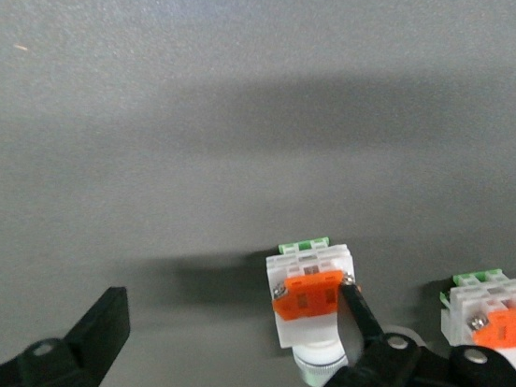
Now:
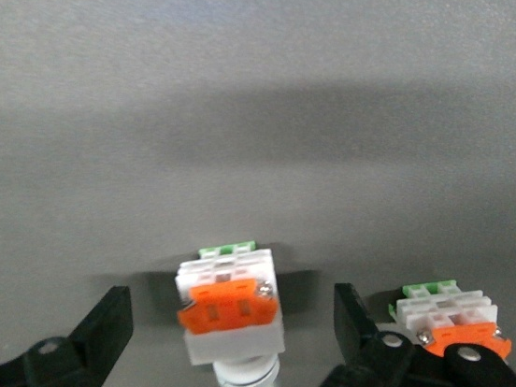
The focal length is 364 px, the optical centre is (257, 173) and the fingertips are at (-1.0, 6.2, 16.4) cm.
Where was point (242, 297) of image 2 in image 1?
[329, 287]
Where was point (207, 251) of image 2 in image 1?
[287, 247]
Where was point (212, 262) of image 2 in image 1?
[295, 256]
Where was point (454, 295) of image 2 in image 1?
[503, 283]
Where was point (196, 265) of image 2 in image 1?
[280, 259]
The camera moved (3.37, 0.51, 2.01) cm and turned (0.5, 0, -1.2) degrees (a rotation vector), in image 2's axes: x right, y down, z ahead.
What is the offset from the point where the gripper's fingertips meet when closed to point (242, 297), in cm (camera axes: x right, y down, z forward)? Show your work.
In image 1: (329, 287)
Lens distortion: small
Without the rotation = (329, 287) rotated by (-0.5, 0, 1.2) degrees = (327, 292)
Parallax in x = 327 - 242 = 85 px
Pixels from centre = 327 - 257 = 70 px
Depth = (focal length * move right - pixels from centre * move ahead) / parallax = (364 * 3.37 - 70 * 2.01) / 85 = (1226.68 - 140.7) / 85 = 1085.98 / 85 = 12.8 cm
Right of the camera = (x - centre x) * depth / focal length = (242 - 257) * 12.8 / 364 = -0.5 cm
Down from the camera = (y - centre y) * depth / focal length = (297 - 173) * 12.8 / 364 = 4.4 cm
Offset = (right, down, depth) - fingertips = (-0.5, 4.4, 12.8) - (-1.0, 6.2, 16.4) = (0.5, -1.8, -3.6) cm
If I closed now, would that point be between the fingertips? no
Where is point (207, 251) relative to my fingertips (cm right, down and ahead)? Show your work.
In image 1: (287, 247)
Lens distortion: small
Without the rotation = (287, 247) rotated by (-0.5, 0, 1.2) degrees = (285, 251)
Parallax in x = 285 - 207 = 78 px
Pixels from centre = 285 - 257 = 28 px
Depth = (focal length * move right - pixels from centre * move ahead) / parallax = (364 * 3.37 - 28 * 2.01) / 78 = (1226.68 - 56.28) / 78 = 1170.4 / 78 = 15.0 cm
Right of the camera = (x - centre x) * depth / focal length = (207 - 257) * 15.0 / 364 = -2.1 cm
Down from the camera = (y - centre y) * depth / focal length = (251 - 173) * 15.0 / 364 = 3.2 cm
Offset = (right, down, depth) - fingertips = (-2.1, 3.2, 15.0) - (-1.0, 6.2, 16.4) = (-1.1, -3.0, -1.4) cm
If I closed now, would that point be between the fingertips? no
